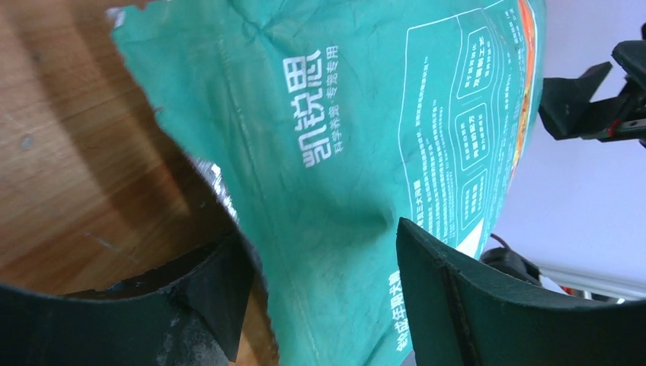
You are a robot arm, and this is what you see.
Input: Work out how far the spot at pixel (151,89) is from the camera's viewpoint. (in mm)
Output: 87 millimeters.
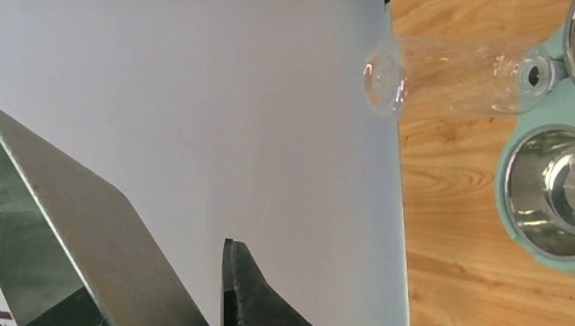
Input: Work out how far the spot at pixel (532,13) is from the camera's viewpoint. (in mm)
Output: 585 millimeters.
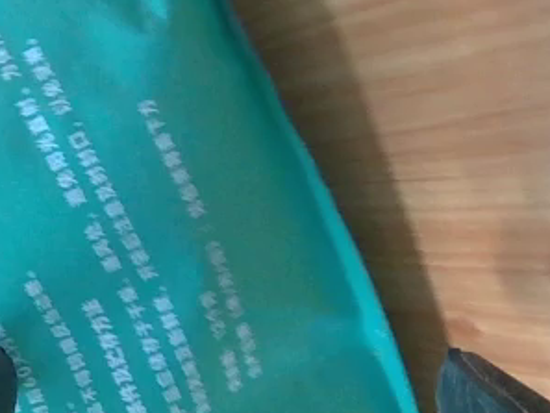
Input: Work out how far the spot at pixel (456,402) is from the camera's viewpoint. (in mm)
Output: 129 millimeters.
